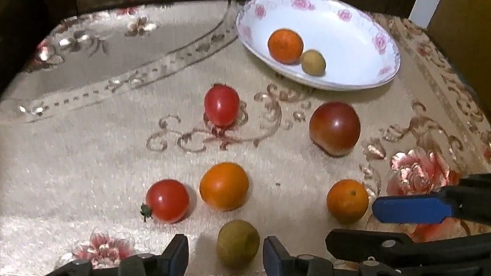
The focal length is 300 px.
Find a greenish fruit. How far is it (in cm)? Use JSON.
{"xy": [237, 243], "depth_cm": 17.7}
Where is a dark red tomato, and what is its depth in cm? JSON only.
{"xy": [335, 128], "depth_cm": 21.4}
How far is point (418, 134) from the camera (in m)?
0.256
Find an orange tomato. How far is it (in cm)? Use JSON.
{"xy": [224, 186], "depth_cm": 19.4}
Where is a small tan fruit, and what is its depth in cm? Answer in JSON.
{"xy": [313, 62], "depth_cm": 26.2}
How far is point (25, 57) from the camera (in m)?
0.286
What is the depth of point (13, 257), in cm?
17.2
